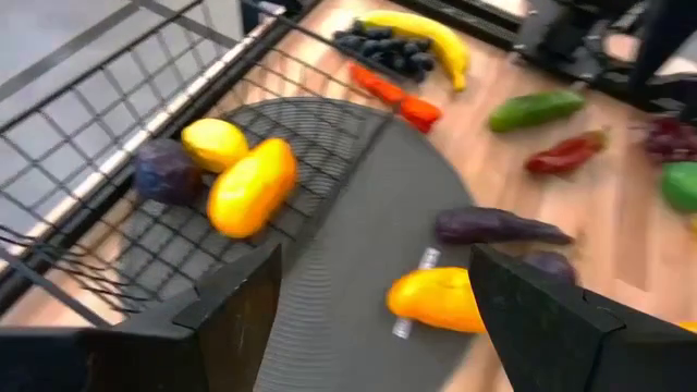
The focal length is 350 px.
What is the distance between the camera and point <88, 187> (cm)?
33.9 centimeters.
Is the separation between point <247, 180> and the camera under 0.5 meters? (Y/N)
Y.
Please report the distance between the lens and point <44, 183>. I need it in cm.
123.8 centimeters.
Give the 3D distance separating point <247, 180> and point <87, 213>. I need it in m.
0.158 meters.
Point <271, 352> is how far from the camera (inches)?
12.0 inches.
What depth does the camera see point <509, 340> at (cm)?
8.5 centimeters.
